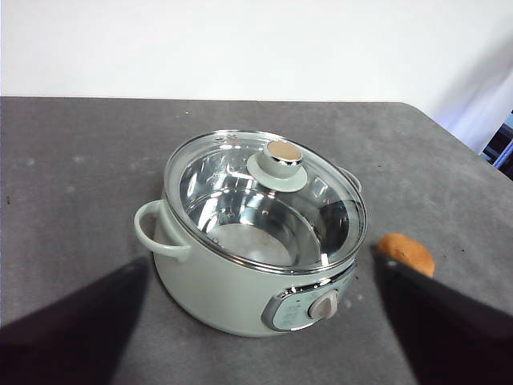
(1) Which of these two is further from the camera: the knob at (323, 308), the pot?
Solution: pot
(2) Estimate the knob at (323, 308)'s real width, not how big it looks in the image. Answer in centimetres.
Solution: 3.3
(3) The length of the lid is what? Answer in centimetres.
Solution: 23.2
(4) Calculate the distance from the lid at (262, 200) to the knob at (323, 308). Answer in centimetres.
Solution: 19.7
